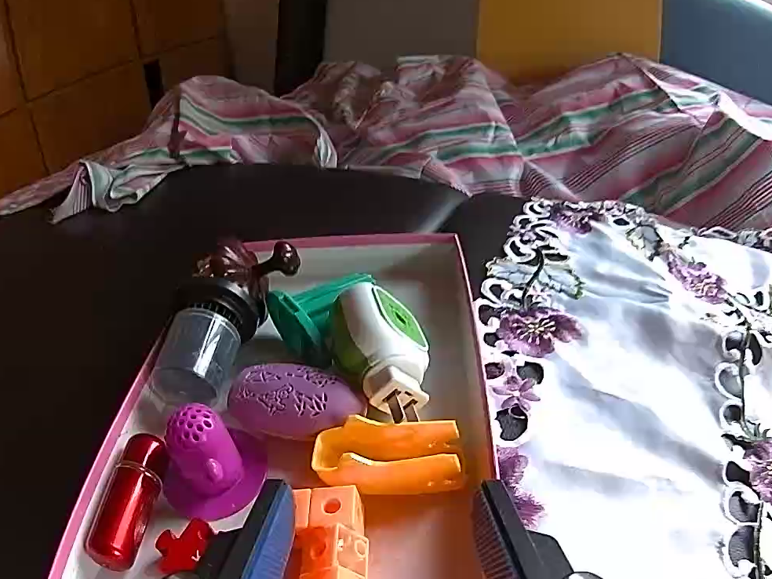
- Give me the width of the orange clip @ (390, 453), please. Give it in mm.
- 33 millimeters
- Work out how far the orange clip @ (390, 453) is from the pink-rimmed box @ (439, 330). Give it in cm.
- 11.6 centimeters
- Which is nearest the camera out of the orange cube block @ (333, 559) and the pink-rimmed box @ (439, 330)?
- The orange cube block
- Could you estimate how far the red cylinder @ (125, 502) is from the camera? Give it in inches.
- 7.8 inches
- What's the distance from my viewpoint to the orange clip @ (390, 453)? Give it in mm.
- 218 millimeters
